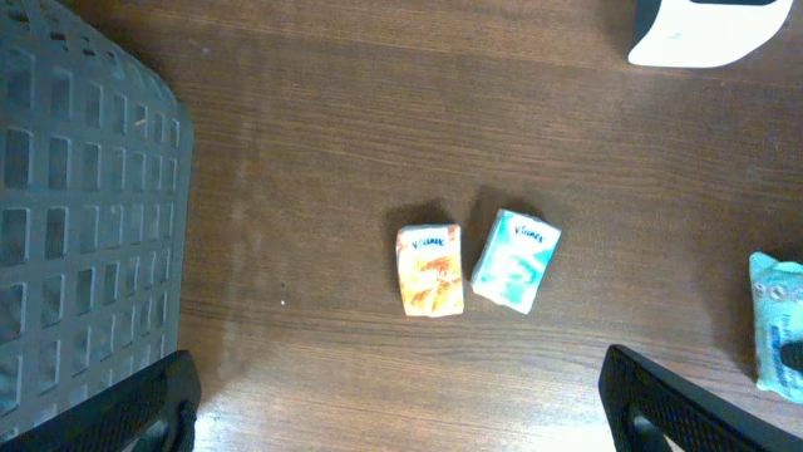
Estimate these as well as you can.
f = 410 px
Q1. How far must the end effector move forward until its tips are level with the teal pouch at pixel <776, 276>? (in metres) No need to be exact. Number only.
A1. 0.22

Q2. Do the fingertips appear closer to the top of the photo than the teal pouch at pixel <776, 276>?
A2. no

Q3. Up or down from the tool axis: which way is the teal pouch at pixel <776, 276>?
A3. down

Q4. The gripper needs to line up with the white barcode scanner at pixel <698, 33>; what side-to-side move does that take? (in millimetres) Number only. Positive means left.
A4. -222

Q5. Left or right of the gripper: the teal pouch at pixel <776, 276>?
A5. right

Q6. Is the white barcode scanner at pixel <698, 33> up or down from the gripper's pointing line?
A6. up

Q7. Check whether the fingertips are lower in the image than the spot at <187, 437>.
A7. no

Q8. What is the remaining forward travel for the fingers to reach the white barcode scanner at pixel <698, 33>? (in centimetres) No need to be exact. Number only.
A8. 27

